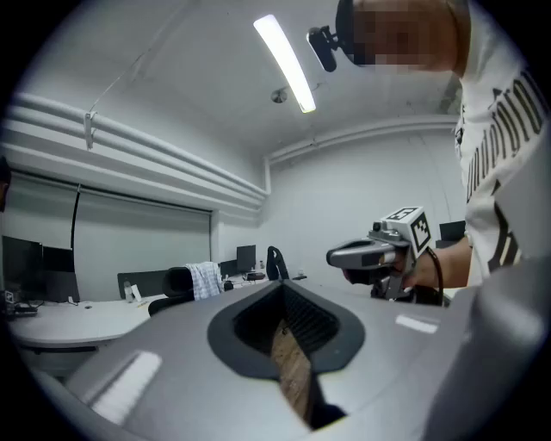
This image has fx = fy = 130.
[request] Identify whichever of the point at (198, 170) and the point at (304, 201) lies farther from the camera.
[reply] the point at (304, 201)
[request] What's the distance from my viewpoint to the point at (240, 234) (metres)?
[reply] 2.16 m
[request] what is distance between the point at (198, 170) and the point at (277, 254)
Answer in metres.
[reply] 1.34 m
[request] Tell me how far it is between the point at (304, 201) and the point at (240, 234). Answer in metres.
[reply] 1.25 m
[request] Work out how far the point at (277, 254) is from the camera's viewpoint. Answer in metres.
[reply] 1.57 m
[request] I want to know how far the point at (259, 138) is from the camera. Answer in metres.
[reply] 2.18 m
